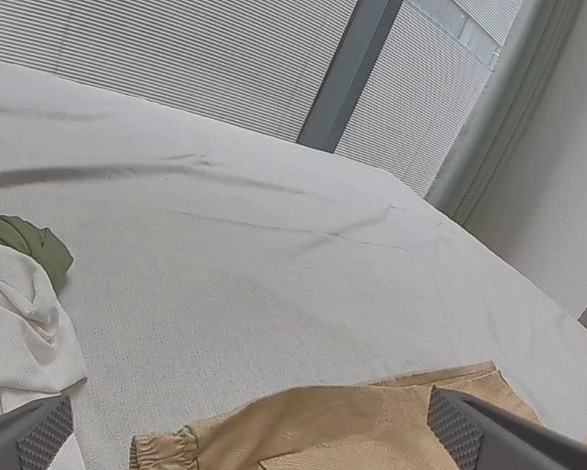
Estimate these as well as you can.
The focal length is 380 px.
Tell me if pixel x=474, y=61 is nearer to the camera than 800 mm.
no
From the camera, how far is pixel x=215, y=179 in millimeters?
657 mm
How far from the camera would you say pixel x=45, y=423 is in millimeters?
74 mm
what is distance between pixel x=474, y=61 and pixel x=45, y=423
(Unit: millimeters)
1964 mm
